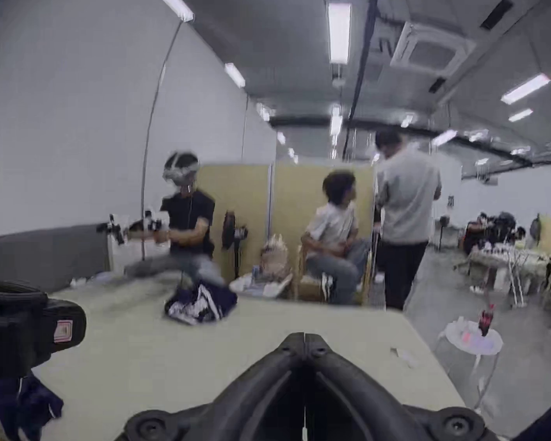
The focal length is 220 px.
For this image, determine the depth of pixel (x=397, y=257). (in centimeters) Pixel (x=397, y=257) sits about 139 cm away.
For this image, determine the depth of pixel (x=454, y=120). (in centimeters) Pixel (x=454, y=120) sits about 522 cm away.
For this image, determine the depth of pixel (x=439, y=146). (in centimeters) Pixel (x=439, y=146) sits about 566 cm away.
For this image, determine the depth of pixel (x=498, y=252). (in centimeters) Pixel (x=498, y=252) sits about 244 cm away.
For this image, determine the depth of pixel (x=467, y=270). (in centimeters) Pixel (x=467, y=270) sits about 326 cm away.
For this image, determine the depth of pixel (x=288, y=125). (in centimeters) Pixel (x=288, y=125) sits about 656 cm away.
